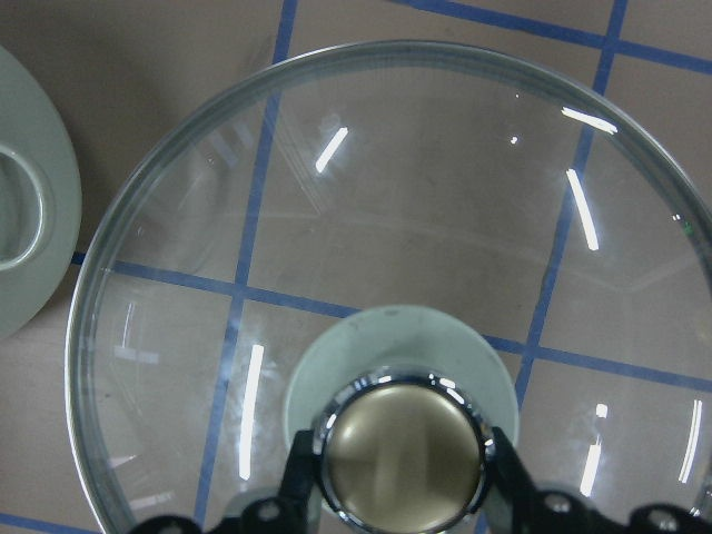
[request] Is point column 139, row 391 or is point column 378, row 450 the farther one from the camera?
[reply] Point column 139, row 391 is farther.
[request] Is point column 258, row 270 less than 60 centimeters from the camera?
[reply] Yes.
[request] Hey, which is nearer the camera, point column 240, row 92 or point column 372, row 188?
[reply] It's point column 240, row 92.
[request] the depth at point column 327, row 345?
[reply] The camera is 17.0 centimeters from point column 327, row 345.
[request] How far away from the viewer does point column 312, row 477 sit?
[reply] It's 13.4 centimeters away.
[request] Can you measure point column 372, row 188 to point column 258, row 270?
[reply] Estimated: 10.8 centimeters.
